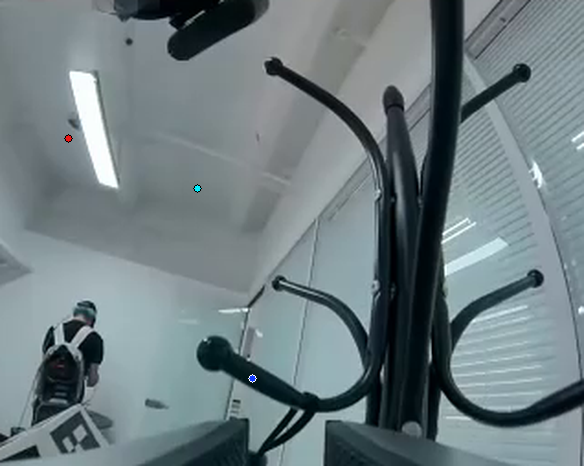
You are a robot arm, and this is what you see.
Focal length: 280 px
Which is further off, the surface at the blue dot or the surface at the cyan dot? The surface at the cyan dot
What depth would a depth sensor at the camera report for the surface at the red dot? 2.99 m
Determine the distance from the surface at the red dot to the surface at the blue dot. 4.21 m
